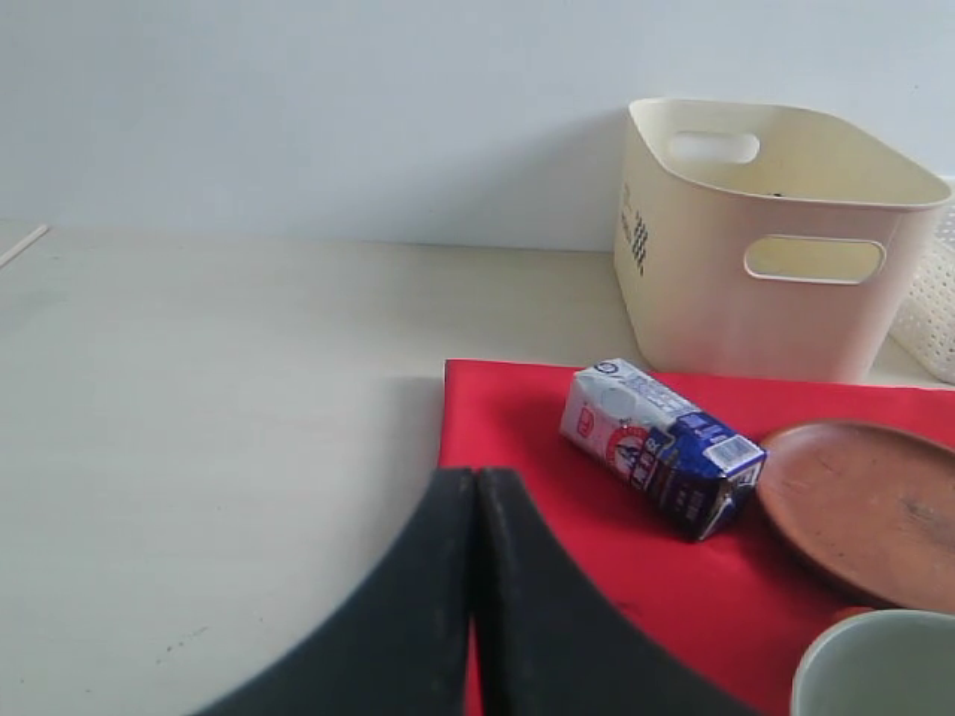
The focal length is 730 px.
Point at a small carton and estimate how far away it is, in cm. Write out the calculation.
Location: (660, 449)
Edge pixels: (572, 384), (740, 503)
Size in the image = sqrt((740 - 572)^2 + (503 - 384)^2) = 206 px
True size: about 10.6 cm
Depth = focal length * true size / size in the image = 730 * 10.6 / 206 = 37.6 cm
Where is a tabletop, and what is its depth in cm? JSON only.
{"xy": [196, 449], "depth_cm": 43.6}
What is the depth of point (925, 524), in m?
0.378
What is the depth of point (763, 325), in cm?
48.7
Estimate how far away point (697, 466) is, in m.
0.355
